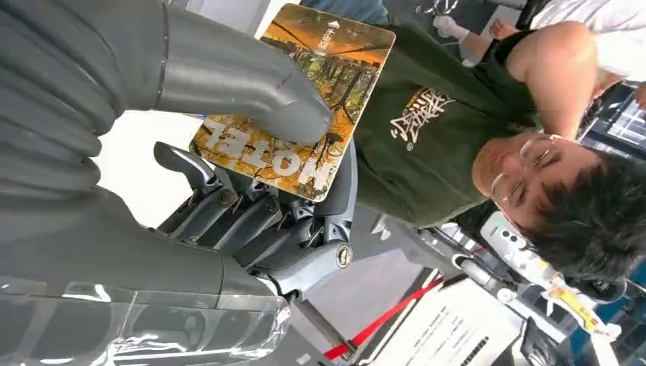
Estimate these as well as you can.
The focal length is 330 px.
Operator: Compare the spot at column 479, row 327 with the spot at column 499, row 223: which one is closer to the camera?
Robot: The spot at column 499, row 223
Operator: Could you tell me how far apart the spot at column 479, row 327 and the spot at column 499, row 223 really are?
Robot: 5.97 m
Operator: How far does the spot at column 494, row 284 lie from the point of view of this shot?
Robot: 1.74 m
